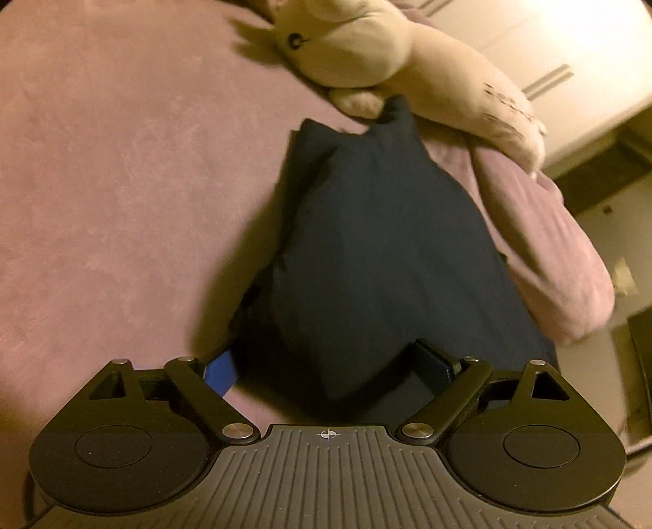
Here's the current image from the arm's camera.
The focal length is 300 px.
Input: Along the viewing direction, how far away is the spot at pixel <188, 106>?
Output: 7.5 inches.
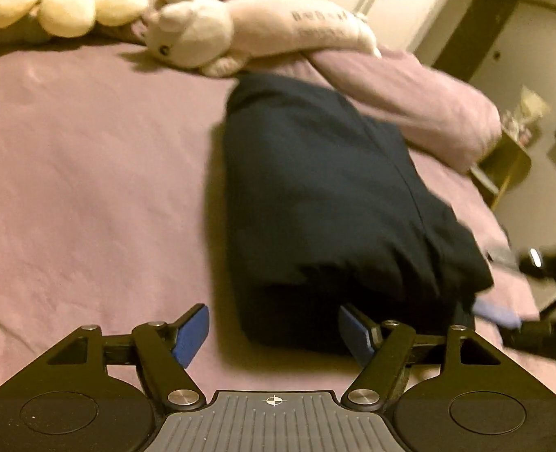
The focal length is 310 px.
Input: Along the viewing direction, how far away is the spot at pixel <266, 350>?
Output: 8.8 inches.
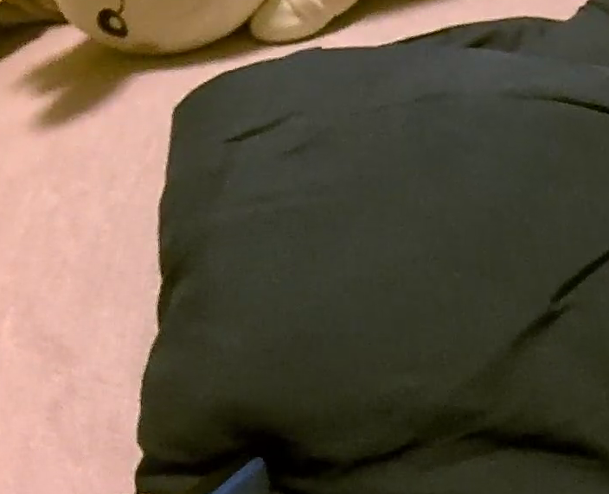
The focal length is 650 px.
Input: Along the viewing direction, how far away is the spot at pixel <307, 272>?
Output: 6.4 inches.
